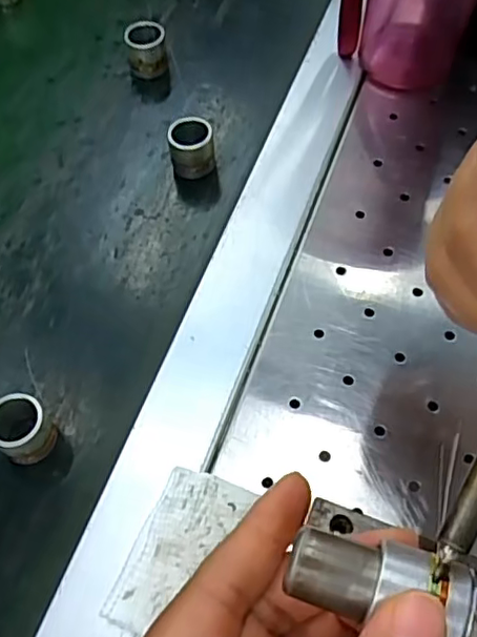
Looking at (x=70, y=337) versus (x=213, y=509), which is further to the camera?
(x=70, y=337)

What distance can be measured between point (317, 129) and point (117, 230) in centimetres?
12.7

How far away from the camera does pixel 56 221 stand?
0.345 metres

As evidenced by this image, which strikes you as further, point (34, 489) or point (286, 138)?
point (286, 138)

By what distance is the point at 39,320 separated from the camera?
0.315m

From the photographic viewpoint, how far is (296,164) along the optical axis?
357 millimetres

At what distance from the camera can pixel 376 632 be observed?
0.462 ft

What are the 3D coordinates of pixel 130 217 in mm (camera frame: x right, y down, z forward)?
(-59, -55, 351)

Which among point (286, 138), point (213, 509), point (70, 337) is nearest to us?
point (213, 509)

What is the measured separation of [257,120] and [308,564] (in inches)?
11.30

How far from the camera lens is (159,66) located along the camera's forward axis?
0.405 metres

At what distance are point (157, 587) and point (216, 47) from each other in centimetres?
33.4

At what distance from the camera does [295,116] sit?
1.247 feet

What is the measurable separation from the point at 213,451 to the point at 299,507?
3.71 inches

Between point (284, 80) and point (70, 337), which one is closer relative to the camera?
point (70, 337)

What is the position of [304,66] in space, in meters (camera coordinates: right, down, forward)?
(0.040, -0.153, 0.401)

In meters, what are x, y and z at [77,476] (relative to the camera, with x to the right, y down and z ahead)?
(-0.071, 0.069, 0.272)

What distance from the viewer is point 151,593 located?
0.235 meters

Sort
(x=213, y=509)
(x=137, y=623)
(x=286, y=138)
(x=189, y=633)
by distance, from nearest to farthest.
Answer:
(x=189, y=633) < (x=137, y=623) < (x=213, y=509) < (x=286, y=138)

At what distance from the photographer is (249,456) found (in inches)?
12.78

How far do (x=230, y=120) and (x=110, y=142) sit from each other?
0.238 feet

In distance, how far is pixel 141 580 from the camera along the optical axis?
23.7cm
